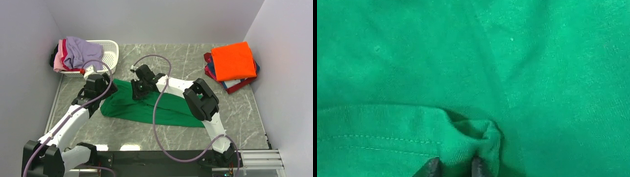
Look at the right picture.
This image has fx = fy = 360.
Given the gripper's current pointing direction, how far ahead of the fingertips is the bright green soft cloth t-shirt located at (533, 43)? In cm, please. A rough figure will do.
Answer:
2 centimeters
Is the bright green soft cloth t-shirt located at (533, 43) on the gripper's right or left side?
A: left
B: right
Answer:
B
